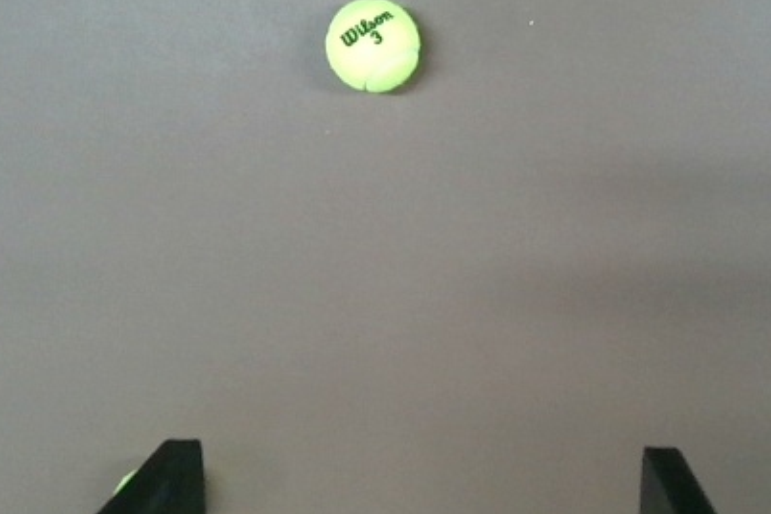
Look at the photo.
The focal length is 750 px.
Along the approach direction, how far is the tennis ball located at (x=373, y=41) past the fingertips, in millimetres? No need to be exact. Approximately 376 millimeters.
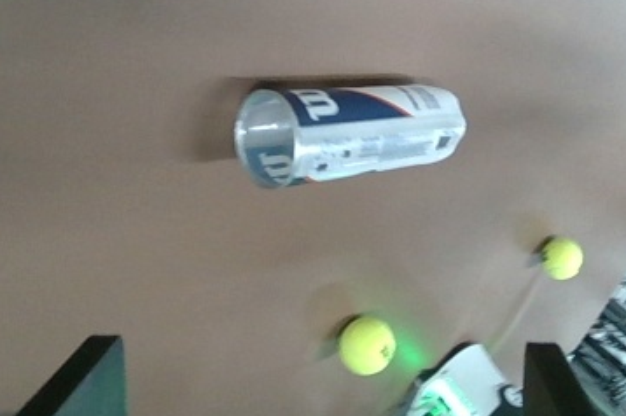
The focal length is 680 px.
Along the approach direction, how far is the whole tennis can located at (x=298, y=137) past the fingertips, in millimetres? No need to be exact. Approximately 323 millimeters.
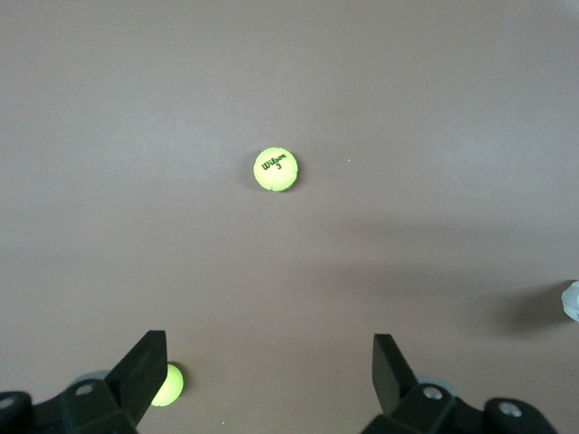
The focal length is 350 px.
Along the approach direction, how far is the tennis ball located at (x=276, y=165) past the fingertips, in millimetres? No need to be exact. Approximately 379 millimeters.
